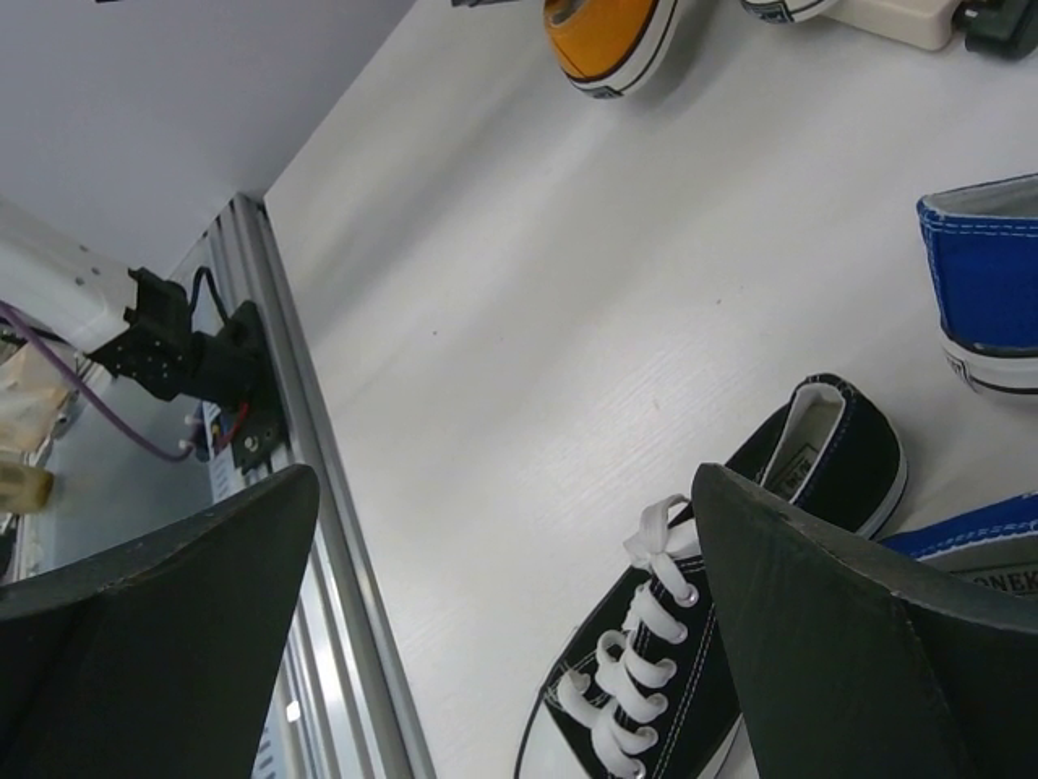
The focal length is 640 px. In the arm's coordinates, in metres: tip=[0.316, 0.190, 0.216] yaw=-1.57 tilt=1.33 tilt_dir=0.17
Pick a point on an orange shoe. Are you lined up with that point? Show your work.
Orange shoe: pixel (610, 44)
Spot straight below the gripper: (750, 574)
Error right in the picture ≈ -0.017 m
Error up in the picture ≈ 0.290 m
Picture right, in the arm's axes = (cos(yaw), sin(yaw)) = (cos(-1.57), sin(-1.57)) = (0.001, -1.000)
Picture up, in the arm's axes = (-sin(yaw), cos(yaw)) = (1.000, 0.001)
Move = error right × picture right + error up × picture up = -0.017 × (0.001, -1.000) + 0.290 × (1.000, 0.001) = (0.290, 0.017) m
New position = tip + move = (0.316, 0.190) + (0.290, 0.017) = (0.606, 0.207) m
Length of the move = √(0.290² + 0.017²) = 0.290 m
Lined up (within 0.02 m)? 0.290 ≥ 0.02, so no
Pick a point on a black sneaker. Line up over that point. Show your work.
Black sneaker: pixel (636, 701)
Spot straight below the gripper: (750, 574)
Error right in the picture ≈ -0.033 m
Error up in the picture ≈ -0.053 m
Picture right, in the arm's axes = (cos(yaw), sin(yaw)) = (cos(-1.57), sin(-1.57)) = (0.001, -1.000)
Picture up, in the arm's axes = (-sin(yaw), cos(yaw)) = (1.000, 0.001)
Move = error right × picture right + error up × picture up = -0.033 × (0.001, -1.000) + (-0.053) × (1.000, 0.001) = (-0.053, 0.033) m
New position = tip + move = (0.316, 0.190) + (-0.053, 0.033) = (0.263, 0.223) m
Length of the move = √((-0.053)² + 0.033²) = 0.062 m
Lined up before moving (within 0.02 m)? 0.062 ≥ 0.02, so no
